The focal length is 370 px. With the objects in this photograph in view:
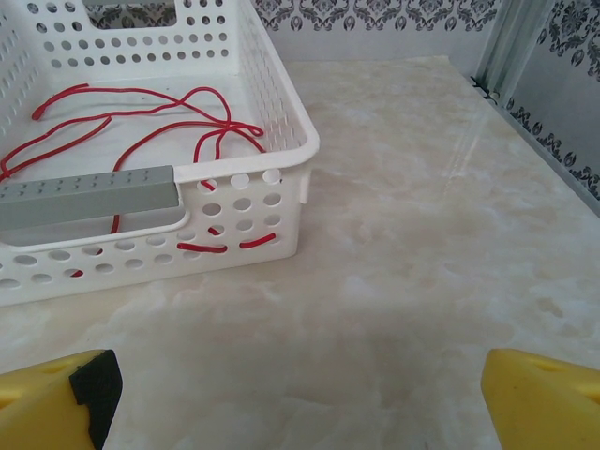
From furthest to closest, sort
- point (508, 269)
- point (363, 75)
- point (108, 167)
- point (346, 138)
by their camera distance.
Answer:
point (363, 75) → point (346, 138) → point (108, 167) → point (508, 269)

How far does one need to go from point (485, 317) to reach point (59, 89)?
41.3 centimetres

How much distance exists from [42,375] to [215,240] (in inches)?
4.69

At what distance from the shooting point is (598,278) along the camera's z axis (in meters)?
0.22

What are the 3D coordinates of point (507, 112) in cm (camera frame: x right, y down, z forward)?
(25.4, -14.2, 44.7)

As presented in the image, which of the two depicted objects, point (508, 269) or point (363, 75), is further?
point (363, 75)

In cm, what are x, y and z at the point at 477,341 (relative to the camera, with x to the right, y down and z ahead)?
(9.2, 5.9, 19.1)

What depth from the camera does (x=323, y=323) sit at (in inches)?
7.68

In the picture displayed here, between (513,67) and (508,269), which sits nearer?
(508,269)

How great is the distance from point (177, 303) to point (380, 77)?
33.5cm

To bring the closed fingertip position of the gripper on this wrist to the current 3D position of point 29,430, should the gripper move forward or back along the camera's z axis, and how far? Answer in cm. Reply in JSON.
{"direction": "back", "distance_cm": 2.8}

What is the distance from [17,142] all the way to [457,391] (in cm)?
35.3

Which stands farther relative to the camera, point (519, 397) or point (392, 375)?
point (392, 375)

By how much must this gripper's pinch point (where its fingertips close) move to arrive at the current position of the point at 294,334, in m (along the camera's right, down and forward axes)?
(-0.003, 0.019, 0.097)

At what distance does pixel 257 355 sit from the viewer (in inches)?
7.15

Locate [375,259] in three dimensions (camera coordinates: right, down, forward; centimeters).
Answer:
(4.6, 1.9, 22.7)

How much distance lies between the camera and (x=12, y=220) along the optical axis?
14.4 centimetres

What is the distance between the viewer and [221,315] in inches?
7.74

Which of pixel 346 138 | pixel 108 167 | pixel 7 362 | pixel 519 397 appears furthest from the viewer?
pixel 346 138

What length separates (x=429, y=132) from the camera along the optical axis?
333 mm

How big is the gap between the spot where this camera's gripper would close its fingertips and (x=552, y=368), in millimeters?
56

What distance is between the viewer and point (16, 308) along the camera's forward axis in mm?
195

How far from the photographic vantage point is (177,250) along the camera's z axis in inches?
7.59

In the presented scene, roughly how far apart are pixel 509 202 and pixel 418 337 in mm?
142

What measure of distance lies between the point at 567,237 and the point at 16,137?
41.8cm

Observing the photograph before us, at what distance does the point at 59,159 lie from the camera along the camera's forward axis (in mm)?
282

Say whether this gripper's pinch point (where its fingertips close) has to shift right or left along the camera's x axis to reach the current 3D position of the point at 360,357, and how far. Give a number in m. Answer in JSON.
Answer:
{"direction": "right", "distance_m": 0.029}
